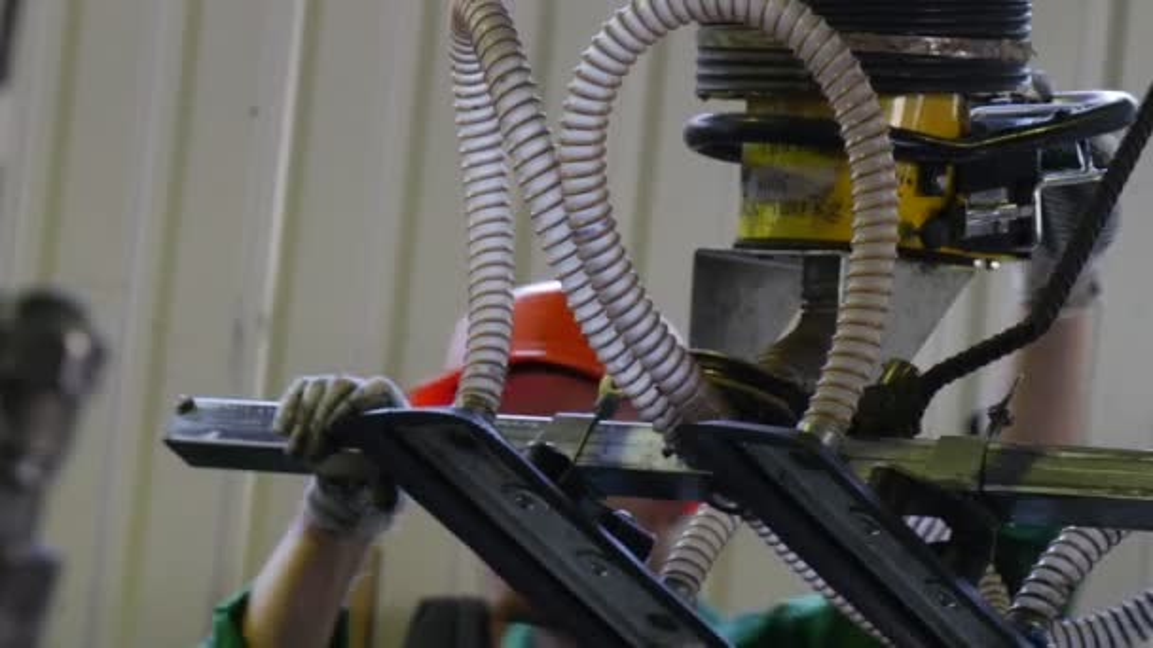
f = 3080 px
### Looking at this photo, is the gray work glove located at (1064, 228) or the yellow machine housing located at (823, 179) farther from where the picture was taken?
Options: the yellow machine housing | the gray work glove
the gray work glove

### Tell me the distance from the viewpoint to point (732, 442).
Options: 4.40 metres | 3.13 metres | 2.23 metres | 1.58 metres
2.23 metres

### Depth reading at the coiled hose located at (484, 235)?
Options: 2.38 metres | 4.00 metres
2.38 metres

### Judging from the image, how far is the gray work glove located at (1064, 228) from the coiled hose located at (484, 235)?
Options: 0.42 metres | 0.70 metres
0.70 metres

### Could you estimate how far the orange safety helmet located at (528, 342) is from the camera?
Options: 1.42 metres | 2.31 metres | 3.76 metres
3.76 metres

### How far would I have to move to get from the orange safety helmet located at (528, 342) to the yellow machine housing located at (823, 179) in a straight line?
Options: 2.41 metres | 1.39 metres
1.39 metres

